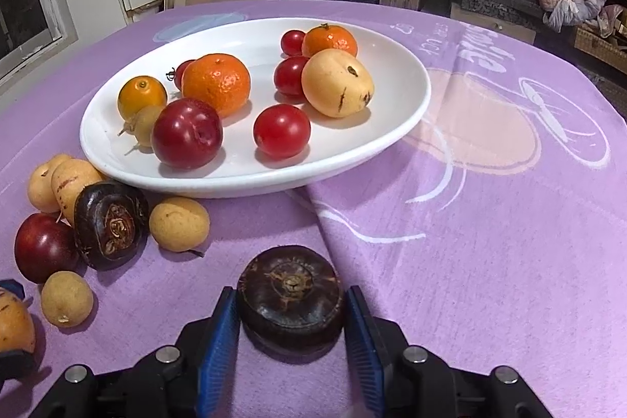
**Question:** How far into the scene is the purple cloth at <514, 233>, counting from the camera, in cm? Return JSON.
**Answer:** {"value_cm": 14.5}

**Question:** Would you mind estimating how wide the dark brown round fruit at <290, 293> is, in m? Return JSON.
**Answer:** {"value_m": 0.038}

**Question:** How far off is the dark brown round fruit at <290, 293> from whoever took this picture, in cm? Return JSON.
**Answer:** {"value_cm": 11.0}

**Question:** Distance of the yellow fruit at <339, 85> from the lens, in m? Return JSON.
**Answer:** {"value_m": 0.174}

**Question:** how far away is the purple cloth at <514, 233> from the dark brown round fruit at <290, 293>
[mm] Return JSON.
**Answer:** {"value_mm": 133}

